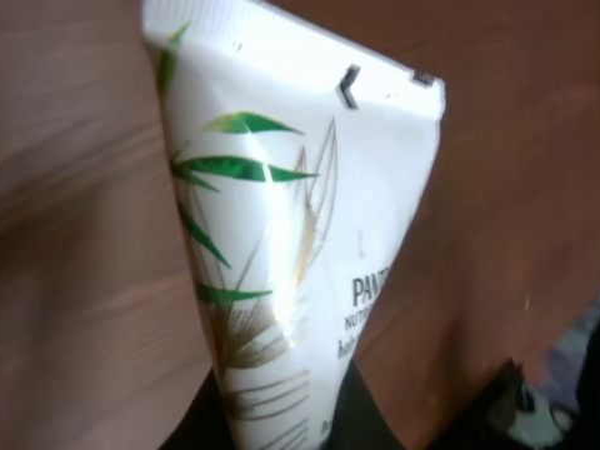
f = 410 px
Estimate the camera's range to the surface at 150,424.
roughly 306 mm
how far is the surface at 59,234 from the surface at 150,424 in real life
roughly 162 mm
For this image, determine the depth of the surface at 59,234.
roughly 256 mm
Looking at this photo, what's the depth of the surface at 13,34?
roughly 230 mm
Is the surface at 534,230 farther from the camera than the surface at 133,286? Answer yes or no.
yes
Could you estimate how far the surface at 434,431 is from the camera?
roughly 543 mm
